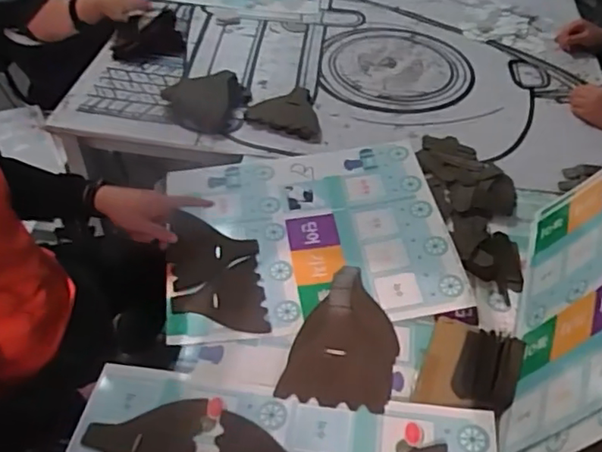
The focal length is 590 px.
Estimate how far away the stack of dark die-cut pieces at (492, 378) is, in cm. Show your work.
Edge pixels: (493, 331), (471, 407)
True size ≈ 10.9 cm
Size in the image = √((493 - 471)² + (407 - 331)²) = 79 px
Depth = focal length × true size / size in the image = 590 × 10.9 / 79 = 81.4 cm
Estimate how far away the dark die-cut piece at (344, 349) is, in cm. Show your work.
Edge pixels: (358, 268), (329, 407)
True size ≈ 20.5 cm
Size in the image = √((358 - 329)² + (407 - 268)²) = 142 px
Depth = focal length × true size / size in the image = 590 × 20.5 / 142 = 85.2 cm
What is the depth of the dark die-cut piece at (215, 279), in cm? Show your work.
Edge pixels: (176, 211), (269, 332)
True size ≈ 23.7 cm
Size in the image = √((269 - 176)² + (332 - 211)²) = 153 px
Depth = focal length × true size / size in the image = 590 × 23.7 / 153 = 91.4 cm
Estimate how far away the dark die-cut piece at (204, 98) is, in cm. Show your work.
Edge pixels: (160, 95), (249, 95)
True size ≈ 19.1 cm
Size in the image = 249 - 160 = 89 px
Depth = focal length × true size / size in the image = 590 × 19.1 / 89 = 126.6 cm
